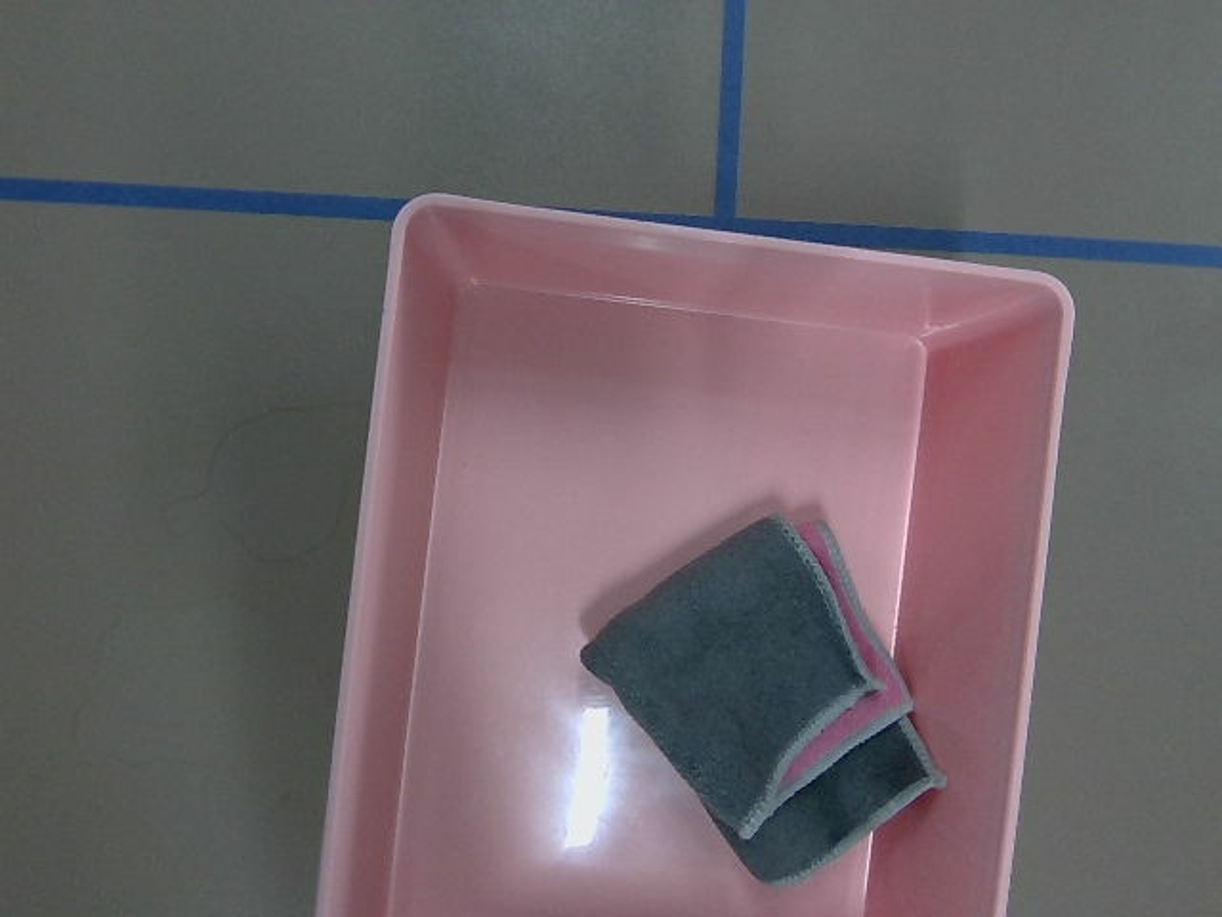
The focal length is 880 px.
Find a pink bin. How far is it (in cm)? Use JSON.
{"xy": [984, 575], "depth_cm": 35.6}
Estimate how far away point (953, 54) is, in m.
0.42
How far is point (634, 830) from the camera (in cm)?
41.4
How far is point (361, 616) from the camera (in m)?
0.31
